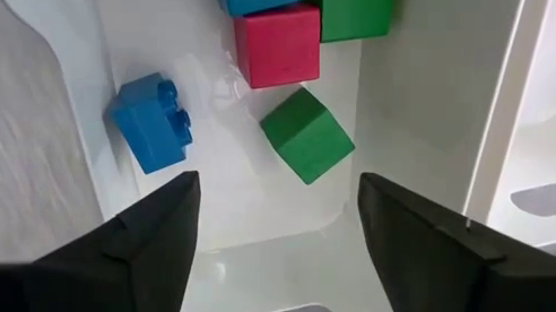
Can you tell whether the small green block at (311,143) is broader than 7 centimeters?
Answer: Nope.
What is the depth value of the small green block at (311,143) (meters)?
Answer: 0.175
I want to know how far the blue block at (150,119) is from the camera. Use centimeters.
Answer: 15.0
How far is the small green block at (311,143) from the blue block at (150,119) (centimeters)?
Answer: 7.5
